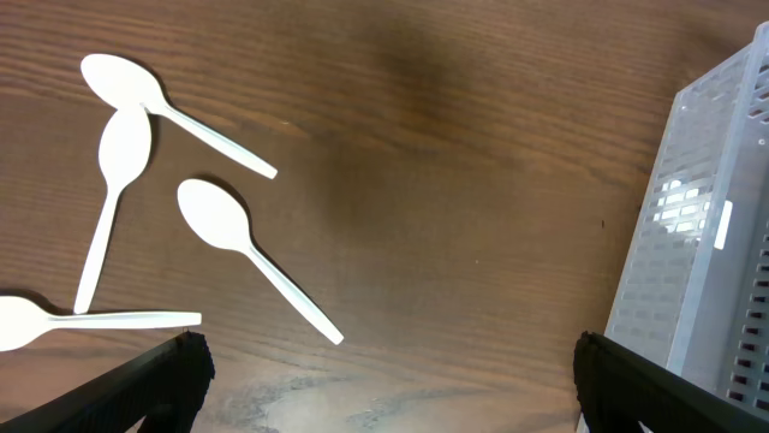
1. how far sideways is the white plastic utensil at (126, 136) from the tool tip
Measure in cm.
left: 20.2 centimeters
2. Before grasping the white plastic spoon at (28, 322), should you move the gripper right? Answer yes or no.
no
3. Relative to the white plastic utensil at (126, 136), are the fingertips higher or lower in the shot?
lower
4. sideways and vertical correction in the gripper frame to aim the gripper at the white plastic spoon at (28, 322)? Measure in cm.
left: 25.9 centimeters and down: 11.9 centimeters
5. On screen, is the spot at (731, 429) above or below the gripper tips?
below
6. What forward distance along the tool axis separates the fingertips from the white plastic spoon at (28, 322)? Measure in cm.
around 14.5 centimeters
